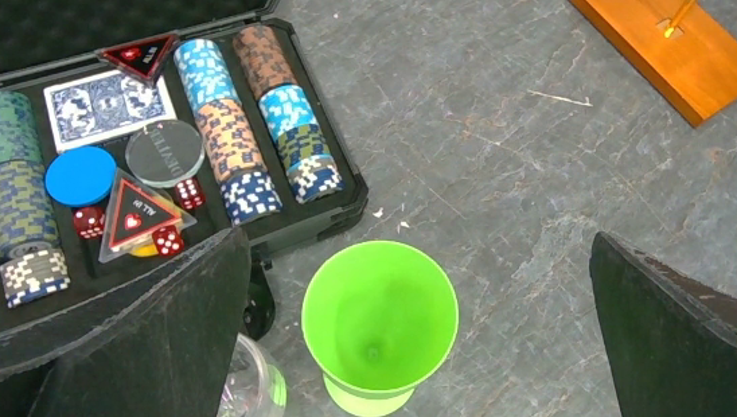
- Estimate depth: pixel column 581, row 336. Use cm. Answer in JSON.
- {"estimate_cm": 48.1}
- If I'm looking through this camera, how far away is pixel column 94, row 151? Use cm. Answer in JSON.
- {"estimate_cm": 47.1}
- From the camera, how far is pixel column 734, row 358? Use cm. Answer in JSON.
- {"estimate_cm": 7.7}
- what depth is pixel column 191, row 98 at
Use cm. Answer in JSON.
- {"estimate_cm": 49.2}
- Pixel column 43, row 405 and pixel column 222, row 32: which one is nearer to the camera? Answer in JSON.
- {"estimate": "pixel column 43, row 405"}
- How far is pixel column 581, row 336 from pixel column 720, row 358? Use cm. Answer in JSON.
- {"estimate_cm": 42.9}
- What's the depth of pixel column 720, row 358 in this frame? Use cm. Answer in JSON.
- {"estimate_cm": 8.1}
